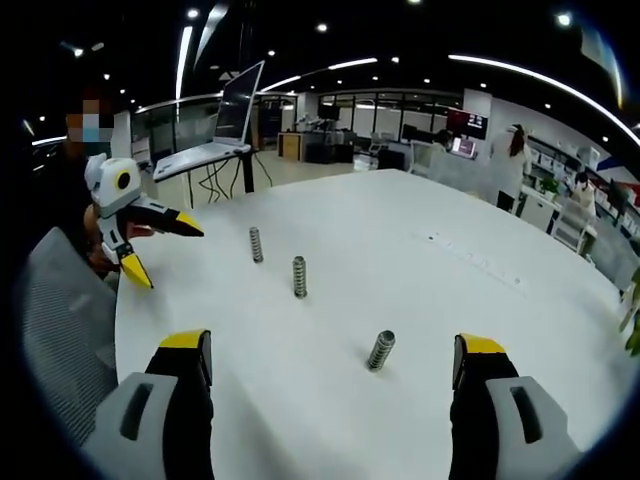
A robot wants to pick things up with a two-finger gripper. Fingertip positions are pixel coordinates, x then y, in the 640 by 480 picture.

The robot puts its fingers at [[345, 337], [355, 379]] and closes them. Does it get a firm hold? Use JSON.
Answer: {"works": false, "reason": "misses"}

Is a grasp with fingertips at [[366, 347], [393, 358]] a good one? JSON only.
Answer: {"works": true}

